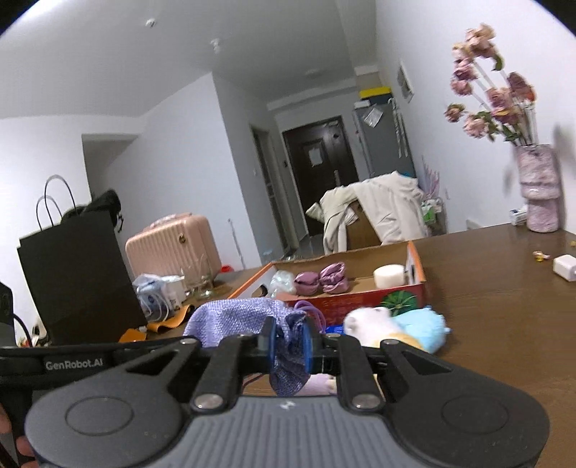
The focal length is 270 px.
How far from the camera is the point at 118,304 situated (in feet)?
1.78

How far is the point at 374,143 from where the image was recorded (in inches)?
110.43

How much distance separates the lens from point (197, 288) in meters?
0.77

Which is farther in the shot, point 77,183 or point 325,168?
point 325,168

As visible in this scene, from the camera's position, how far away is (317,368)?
0.10 meters

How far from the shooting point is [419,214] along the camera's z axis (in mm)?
1146

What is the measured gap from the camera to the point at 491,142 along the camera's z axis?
2.628ft

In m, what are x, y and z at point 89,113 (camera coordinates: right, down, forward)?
(-2.460, -1.792, 2.219)

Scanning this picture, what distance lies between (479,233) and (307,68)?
364.4 cm

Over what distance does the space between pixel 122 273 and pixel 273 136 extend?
4307 millimetres

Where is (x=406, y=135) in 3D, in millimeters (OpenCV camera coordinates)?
(1350, -1428, 2635)

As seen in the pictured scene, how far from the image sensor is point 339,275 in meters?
0.54

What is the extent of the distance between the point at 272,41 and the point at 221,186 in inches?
71.73

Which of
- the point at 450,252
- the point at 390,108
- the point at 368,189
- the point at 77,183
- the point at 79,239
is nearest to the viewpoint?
the point at 79,239

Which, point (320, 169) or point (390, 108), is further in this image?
point (320, 169)

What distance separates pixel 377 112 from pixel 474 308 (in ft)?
9.90

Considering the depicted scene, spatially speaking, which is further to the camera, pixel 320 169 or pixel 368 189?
pixel 320 169

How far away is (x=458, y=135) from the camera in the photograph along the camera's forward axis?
1153mm

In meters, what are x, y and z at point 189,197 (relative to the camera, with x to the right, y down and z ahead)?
(-1.241, -0.774, 3.119)

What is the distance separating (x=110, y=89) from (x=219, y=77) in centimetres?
137.3

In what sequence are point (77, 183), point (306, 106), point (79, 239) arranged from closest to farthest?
point (79, 239)
point (77, 183)
point (306, 106)

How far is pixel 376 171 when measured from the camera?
290.7cm

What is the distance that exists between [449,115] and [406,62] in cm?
144.5
